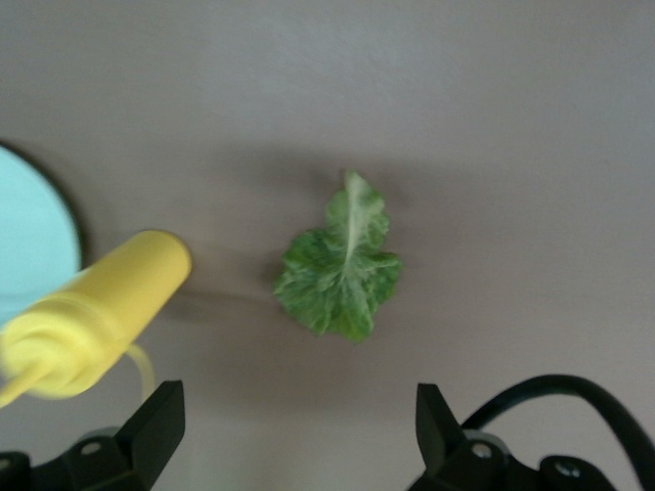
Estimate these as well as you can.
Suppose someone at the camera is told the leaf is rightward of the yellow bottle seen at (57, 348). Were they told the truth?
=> yes
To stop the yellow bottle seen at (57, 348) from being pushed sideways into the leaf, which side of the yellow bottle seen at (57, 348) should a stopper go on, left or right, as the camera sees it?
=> right
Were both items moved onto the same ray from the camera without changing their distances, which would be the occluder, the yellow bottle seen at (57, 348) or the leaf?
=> the yellow bottle
